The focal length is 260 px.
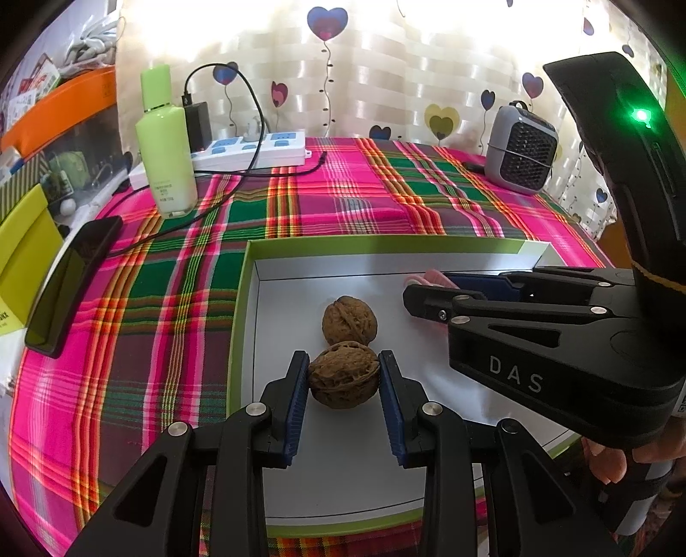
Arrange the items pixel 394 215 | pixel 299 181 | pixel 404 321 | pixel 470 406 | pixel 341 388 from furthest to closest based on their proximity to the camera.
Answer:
pixel 299 181, pixel 394 215, pixel 404 321, pixel 470 406, pixel 341 388

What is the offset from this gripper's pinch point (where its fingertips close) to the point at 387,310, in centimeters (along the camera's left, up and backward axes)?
(-2.8, 2.3, -3.2)

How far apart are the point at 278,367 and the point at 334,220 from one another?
13.7cm

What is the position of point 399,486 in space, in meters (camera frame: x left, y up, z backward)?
(-0.027, -0.092, -0.098)

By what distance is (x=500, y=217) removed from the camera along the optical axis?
0.262m

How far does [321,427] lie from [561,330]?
4.28 inches

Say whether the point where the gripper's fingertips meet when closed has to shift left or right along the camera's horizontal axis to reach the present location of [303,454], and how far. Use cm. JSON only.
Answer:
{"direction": "left", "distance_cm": 1.8}

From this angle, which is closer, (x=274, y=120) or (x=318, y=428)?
(x=318, y=428)

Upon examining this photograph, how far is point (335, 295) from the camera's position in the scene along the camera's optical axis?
6.58 inches

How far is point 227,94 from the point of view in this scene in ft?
1.082

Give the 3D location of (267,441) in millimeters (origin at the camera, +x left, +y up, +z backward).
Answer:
(22, -44, -67)

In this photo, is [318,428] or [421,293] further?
[421,293]

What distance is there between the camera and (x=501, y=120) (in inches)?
10.27

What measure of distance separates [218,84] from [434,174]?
390 millimetres

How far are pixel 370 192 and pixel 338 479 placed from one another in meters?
0.252

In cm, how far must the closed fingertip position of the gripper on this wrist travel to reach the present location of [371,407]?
2.9

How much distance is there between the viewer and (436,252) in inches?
6.71

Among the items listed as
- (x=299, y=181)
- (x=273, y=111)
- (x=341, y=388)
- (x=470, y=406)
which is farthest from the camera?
(x=273, y=111)

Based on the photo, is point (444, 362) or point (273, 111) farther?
point (273, 111)

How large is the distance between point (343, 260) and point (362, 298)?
2.7 cm

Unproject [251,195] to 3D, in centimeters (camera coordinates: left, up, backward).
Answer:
(9.3, 9.7, -24.3)

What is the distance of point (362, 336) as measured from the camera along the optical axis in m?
0.131

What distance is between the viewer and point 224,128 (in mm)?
375

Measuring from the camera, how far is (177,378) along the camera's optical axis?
0.122 m

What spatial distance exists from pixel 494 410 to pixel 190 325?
0.623ft

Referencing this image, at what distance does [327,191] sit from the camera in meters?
0.256

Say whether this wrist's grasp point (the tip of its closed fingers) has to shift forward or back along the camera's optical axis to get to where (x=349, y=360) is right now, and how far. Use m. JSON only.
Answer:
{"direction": "back", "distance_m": 0.025}
